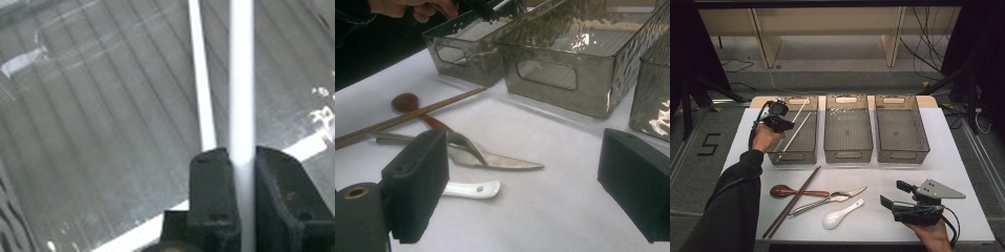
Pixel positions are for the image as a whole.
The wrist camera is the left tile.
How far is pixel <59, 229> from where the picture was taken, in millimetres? 176 mm
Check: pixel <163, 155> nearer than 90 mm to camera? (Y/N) N
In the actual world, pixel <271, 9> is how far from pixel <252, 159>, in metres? 0.126 m
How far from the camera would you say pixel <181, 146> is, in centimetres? 18.4 cm
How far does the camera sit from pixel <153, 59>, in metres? 0.201 m
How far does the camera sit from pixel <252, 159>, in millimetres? 97 mm
